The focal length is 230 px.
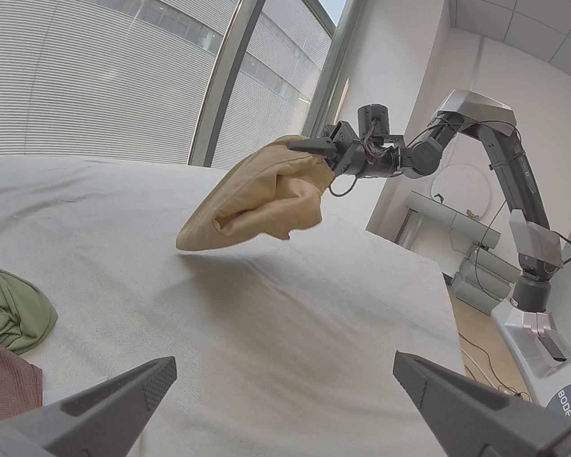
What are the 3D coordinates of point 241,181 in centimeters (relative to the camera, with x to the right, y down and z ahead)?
(-5.3, -5.7, 27.7)

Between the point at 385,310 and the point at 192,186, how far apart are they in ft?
2.58

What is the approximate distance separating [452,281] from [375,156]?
8.508 ft

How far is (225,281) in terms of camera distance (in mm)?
369

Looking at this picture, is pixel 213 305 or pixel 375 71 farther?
pixel 375 71

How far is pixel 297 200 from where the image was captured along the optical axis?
0.27 metres

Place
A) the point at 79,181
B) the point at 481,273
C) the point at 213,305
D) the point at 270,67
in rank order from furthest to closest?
1. the point at 481,273
2. the point at 270,67
3. the point at 79,181
4. the point at 213,305

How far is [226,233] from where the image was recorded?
0.26 meters

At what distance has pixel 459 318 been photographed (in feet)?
5.26

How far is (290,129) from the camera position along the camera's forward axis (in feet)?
6.77

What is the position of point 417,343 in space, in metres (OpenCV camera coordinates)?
(0.254, 0.216, 0.375)

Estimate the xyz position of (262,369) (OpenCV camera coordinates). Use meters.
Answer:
(-0.025, 0.160, 0.236)

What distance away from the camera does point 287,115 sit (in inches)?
76.89

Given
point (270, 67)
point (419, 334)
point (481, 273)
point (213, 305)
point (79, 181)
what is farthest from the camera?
point (481, 273)

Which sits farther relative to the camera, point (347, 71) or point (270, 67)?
point (347, 71)

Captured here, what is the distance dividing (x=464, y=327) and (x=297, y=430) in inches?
79.46

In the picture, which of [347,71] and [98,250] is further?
[347,71]

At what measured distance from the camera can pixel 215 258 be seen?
0.42 metres

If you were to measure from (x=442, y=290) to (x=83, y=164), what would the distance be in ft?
4.63

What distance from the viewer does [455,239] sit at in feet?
7.40

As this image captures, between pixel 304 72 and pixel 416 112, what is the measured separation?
1096 mm

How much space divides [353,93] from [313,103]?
1.352 ft

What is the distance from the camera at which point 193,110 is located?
1.34 metres
